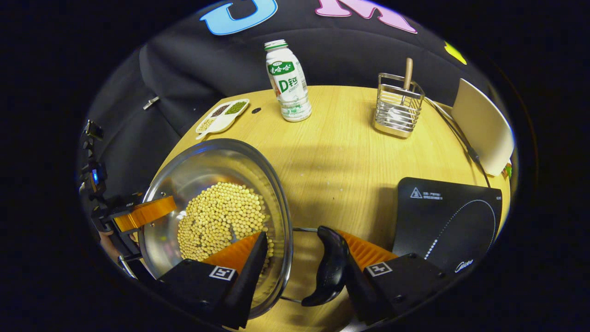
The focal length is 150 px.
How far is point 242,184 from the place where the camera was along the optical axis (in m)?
0.211

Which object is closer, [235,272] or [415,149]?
[235,272]

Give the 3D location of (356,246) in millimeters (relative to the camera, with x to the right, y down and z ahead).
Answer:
(52, 74, 103)

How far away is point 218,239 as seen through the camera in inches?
6.76

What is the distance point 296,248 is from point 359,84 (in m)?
0.629

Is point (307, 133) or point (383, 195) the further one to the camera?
point (307, 133)

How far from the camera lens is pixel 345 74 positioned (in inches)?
17.25

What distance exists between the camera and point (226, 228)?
7.21 inches

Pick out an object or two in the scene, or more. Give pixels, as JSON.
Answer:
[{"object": "induction cooktop", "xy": [449, 221]}]

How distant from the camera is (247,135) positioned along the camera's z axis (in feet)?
1.090

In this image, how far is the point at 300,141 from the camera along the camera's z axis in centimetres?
27.7

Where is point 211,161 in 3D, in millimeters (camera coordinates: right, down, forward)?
(-130, -15, 203)

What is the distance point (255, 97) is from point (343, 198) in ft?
1.595

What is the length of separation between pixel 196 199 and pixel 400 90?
0.394 metres

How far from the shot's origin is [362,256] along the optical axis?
8.6cm

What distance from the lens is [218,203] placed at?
207mm

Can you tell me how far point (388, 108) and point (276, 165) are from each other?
23.0cm

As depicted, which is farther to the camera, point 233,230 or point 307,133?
point 307,133
